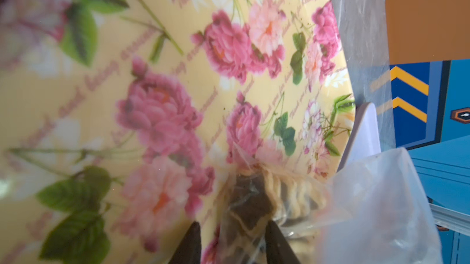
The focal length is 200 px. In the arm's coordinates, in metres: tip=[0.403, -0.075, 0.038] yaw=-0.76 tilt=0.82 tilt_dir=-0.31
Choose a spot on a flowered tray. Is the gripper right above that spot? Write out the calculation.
Flowered tray: at (142, 63)
Where the gripper would land: (214, 217)
Offset right in the picture ≈ -0.031 m
Offset up in the picture ≈ 0.074 m
Picture right, in the arm's axes = (cos(yaw), sin(yaw)) = (cos(-0.76), sin(-0.76)) = (0.725, -0.689)
Picture up, in the arm's axes = (-sin(yaw), cos(yaw)) = (0.689, 0.725)
Move = offset right × picture right + offset up × picture up = -0.031 × (0.725, -0.689) + 0.074 × (0.689, 0.725) = (0.029, 0.075) m
New position = tip + move = (0.403, -0.075) + (0.029, 0.075) = (0.432, 0.000) m
Distance to move = √(0.029² + 0.075²) = 0.080 m
Lined up (within 0.02 m)? 0.080 ≥ 0.02, so no
